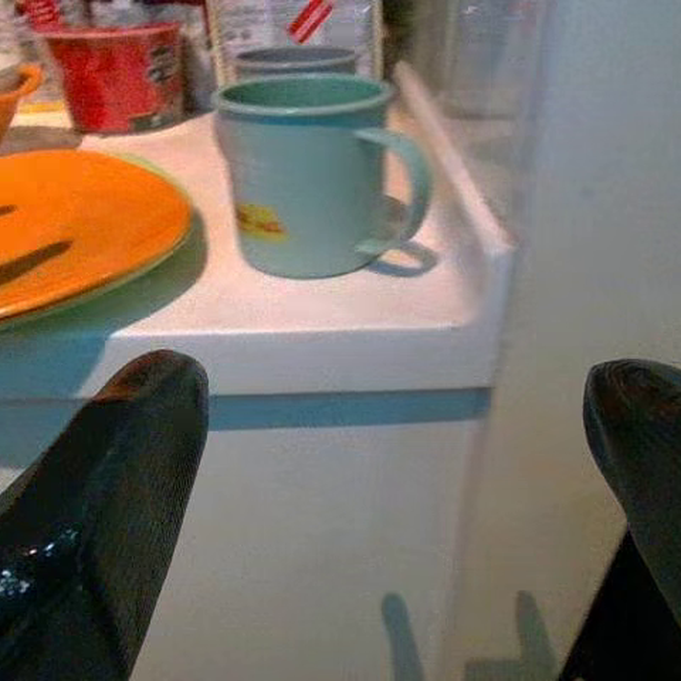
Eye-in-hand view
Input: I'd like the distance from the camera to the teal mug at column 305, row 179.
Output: 24.9 cm.
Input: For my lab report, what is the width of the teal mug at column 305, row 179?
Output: 8.8 cm.
